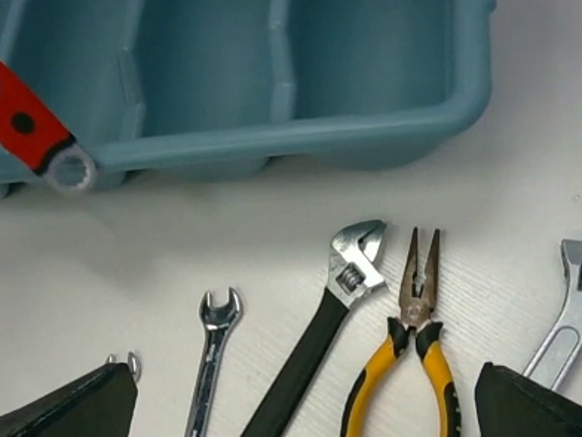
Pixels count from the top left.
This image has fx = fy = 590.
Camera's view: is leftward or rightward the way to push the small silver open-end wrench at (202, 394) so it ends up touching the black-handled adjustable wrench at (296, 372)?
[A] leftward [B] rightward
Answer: [B]
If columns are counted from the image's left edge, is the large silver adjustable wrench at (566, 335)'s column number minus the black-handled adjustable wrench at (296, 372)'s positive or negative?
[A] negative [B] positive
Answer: [B]
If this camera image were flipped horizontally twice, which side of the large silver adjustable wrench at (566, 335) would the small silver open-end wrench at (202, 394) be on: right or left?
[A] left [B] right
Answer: [A]
